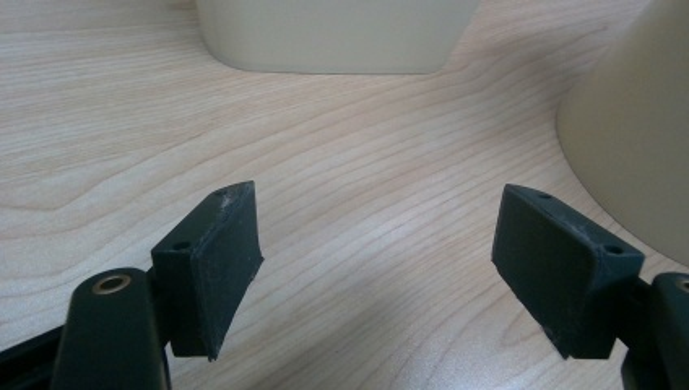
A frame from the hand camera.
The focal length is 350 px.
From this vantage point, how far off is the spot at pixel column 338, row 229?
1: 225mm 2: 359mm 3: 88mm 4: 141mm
4
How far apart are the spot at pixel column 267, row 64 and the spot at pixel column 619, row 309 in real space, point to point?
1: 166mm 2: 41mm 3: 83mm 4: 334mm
1
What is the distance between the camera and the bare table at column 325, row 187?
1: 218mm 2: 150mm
2
